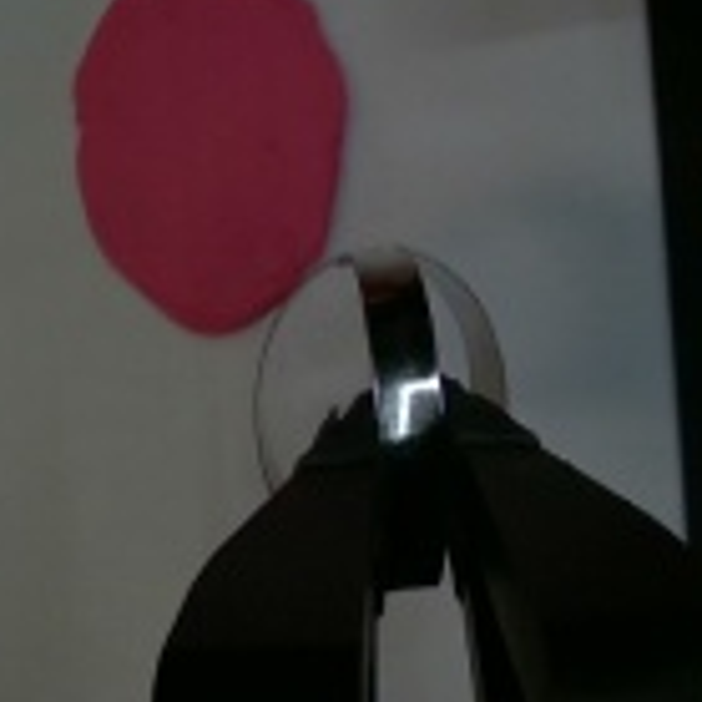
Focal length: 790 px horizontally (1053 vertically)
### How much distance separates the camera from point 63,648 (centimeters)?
28.0 centimeters.

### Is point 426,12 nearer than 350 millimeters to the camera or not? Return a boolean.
True

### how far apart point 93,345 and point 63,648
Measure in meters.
0.081 meters.

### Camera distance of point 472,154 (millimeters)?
266 millimeters.

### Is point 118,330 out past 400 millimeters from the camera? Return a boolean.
False

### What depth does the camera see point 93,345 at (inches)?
10.9 inches.

